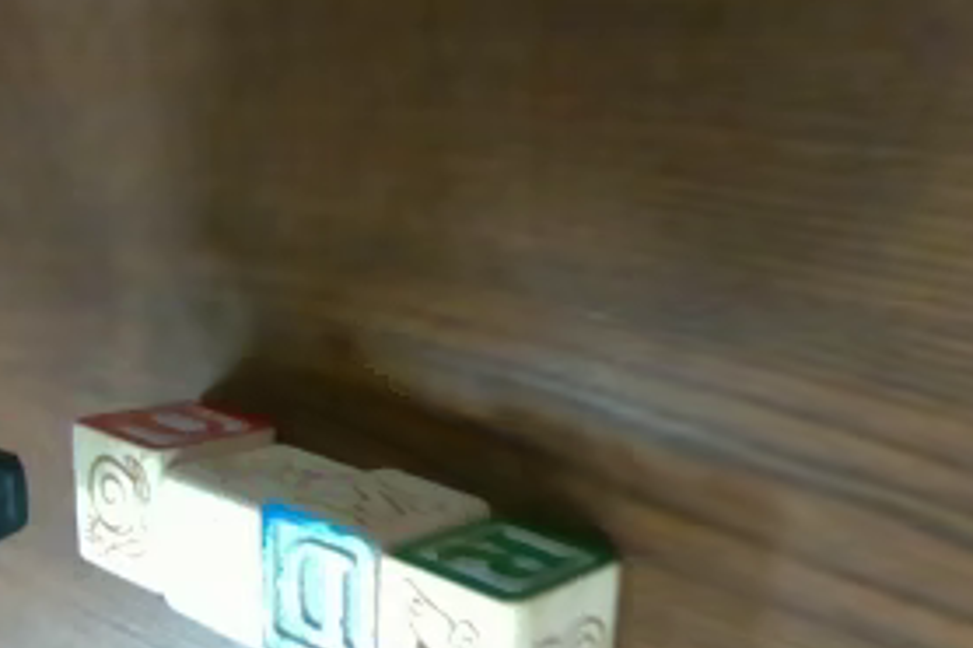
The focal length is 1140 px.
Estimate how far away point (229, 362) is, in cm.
24.8
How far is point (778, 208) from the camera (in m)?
0.167
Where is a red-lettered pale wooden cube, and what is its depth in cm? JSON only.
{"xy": [131, 443], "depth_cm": 22.3}
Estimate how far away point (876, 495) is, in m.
0.167
